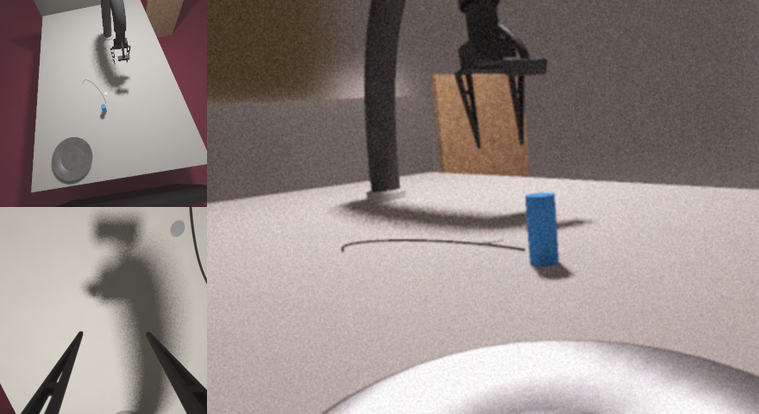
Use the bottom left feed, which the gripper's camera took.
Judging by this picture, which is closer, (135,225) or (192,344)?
(135,225)

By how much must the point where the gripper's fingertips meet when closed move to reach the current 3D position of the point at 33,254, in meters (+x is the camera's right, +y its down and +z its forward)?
(-0.155, -0.142, 0.073)

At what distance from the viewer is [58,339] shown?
244 millimetres

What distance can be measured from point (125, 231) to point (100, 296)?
131mm

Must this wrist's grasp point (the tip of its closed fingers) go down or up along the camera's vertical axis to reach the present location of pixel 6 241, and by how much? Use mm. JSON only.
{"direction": "up", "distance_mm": 162}

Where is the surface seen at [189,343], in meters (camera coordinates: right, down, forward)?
(0.224, 0.086, 0.243)

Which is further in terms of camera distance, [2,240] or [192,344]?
[192,344]

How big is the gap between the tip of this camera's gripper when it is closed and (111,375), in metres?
0.231

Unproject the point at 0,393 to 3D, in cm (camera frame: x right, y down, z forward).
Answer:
(-153.7, 124.3, 140.2)

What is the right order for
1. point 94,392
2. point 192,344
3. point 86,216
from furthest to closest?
point 94,392 → point 192,344 → point 86,216

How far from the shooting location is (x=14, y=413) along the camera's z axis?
1.532 metres

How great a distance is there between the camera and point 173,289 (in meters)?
0.205

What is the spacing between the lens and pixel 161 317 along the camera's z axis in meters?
0.223

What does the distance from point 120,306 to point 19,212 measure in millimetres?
261

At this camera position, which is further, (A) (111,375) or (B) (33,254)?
(A) (111,375)

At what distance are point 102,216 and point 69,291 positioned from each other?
0.506 ft

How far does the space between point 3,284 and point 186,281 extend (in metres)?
0.397

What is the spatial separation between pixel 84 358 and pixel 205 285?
33.6cm

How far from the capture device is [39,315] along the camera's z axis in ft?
0.740

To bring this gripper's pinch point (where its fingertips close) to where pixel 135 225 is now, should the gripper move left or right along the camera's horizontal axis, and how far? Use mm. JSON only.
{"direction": "right", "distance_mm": 47}

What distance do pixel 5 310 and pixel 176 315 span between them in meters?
0.407

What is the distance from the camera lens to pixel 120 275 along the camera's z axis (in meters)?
0.199

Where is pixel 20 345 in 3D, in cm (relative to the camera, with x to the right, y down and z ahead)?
(-22.2, 9.4, 25.0)

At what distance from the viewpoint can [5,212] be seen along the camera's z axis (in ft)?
0.559

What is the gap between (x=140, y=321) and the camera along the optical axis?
0.227m

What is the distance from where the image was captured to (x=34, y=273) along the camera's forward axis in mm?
199

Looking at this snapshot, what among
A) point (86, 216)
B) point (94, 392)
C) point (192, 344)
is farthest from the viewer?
point (94, 392)
